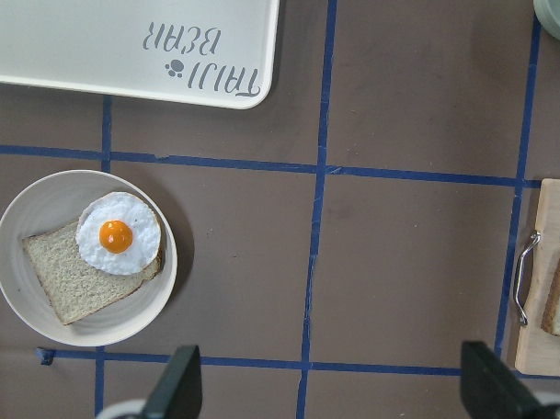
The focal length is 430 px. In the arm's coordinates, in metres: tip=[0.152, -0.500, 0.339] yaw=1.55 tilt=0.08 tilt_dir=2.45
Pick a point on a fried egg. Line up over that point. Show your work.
Fried egg: pixel (120, 232)
Going straight down, the gripper lands at: (295, 238)
Offset right in the picture: about -0.186 m
Offset up in the picture: about 0.014 m
Picture right, in the arm's axes = (cos(yaw), sin(yaw)) = (cos(1.55), sin(1.55)) = (0.021, 1.000)
Picture up, in the arm's axes = (-sin(yaw), cos(yaw)) = (-1.000, 0.021)
Move = offset right * picture right + offset up * picture up = -0.186 * (0.021, 1.000) + 0.014 * (-1.000, 0.021) = (-0.018, -0.186) m
Goal = tip + move = (0.152, -0.500) + (-0.018, -0.186) = (0.134, -0.686) m
Length of the move = sqrt((-0.018)^2 + (-0.186)^2) = 0.187 m
Lined up to begin with (within 0.02 m)? 0.187 >= 0.02, so no
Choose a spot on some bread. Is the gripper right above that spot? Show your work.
Bread: pixel (78, 289)
Going straight down, the gripper lands at: (295, 238)
Offset right in the picture: about -0.239 m
Offset up in the picture: about -0.049 m
Picture right, in the arm's axes = (cos(yaw), sin(yaw)) = (cos(1.55), sin(1.55)) = (0.021, 1.000)
Picture up, in the arm's axes = (-sin(yaw), cos(yaw)) = (-1.000, 0.021)
Move = offset right * picture right + offset up * picture up = -0.239 * (0.021, 1.000) + (-0.049) * (-1.000, 0.021) = (0.044, -0.240) m
Goal = tip + move = (0.152, -0.500) + (0.044, -0.240) = (0.196, -0.740) m
Length of the move = sqrt(0.044^2 + (-0.240)^2) = 0.244 m
Lined up (within 0.02 m)? 0.244 >= 0.02, so no
